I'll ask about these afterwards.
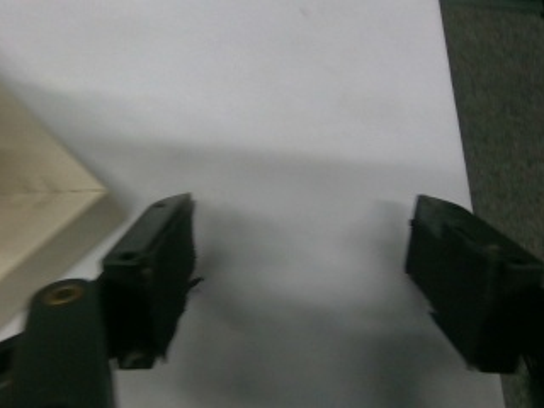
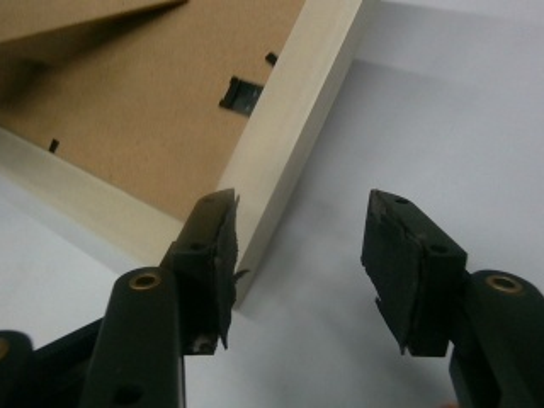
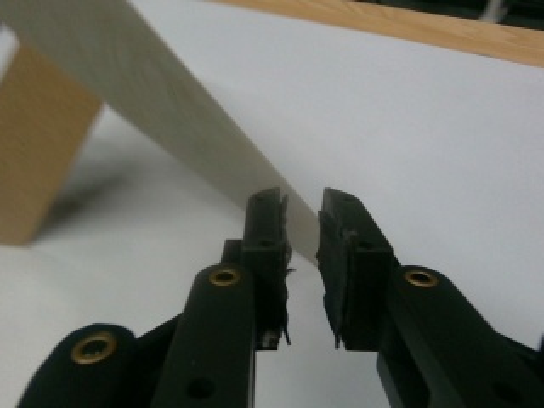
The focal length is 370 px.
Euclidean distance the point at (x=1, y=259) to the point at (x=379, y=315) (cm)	26.1
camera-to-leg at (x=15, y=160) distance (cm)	21.3
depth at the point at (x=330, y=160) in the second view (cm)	18.3
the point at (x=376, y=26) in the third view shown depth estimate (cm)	40.4
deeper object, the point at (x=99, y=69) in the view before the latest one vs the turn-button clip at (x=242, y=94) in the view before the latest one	point at (x=99, y=69) in the view before the latest one
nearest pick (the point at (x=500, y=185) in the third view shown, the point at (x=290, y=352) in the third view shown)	point at (x=290, y=352) in the third view shown
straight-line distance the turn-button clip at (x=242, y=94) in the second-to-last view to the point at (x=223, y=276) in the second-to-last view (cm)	9.3
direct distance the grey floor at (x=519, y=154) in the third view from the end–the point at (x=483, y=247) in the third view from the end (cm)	98.1
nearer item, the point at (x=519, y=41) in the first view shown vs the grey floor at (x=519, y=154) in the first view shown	grey floor at (x=519, y=154) in the first view shown
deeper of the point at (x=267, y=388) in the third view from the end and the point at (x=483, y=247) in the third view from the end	point at (x=267, y=388) in the third view from the end
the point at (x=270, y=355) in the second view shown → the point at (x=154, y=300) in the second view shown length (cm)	8.6
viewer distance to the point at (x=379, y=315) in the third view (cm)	7.9
